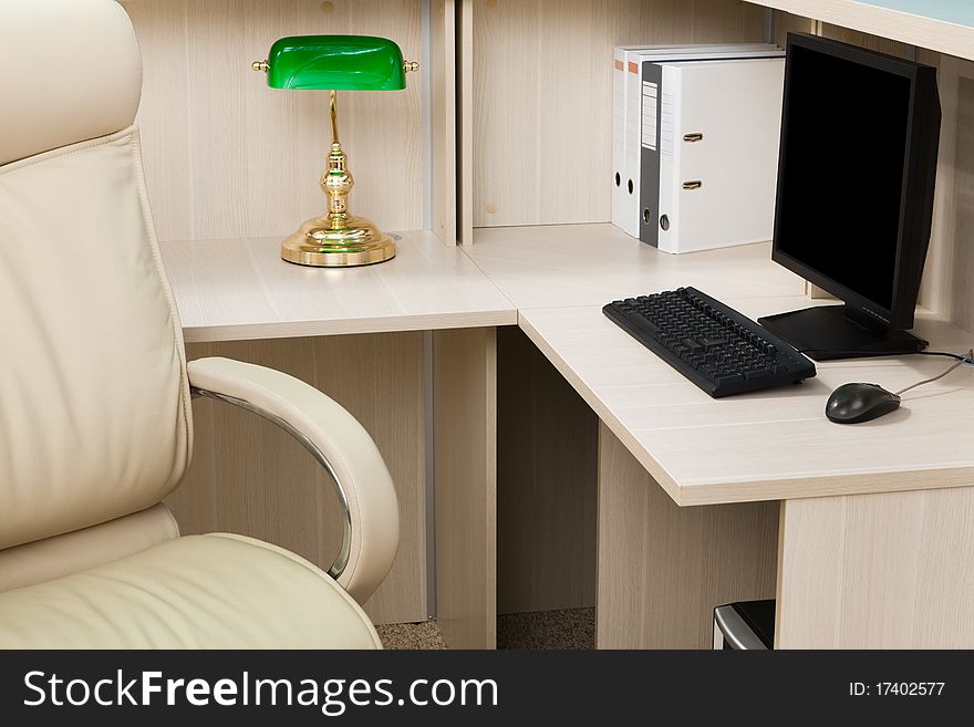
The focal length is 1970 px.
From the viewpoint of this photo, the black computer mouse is 2.41 m away.
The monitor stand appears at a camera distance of 2.71 m.
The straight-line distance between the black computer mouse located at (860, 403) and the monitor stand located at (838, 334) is 0.31 m.
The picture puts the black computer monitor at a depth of 2.68 m.
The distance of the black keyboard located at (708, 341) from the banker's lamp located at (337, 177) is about 0.82 m.
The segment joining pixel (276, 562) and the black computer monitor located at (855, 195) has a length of 0.92 m.
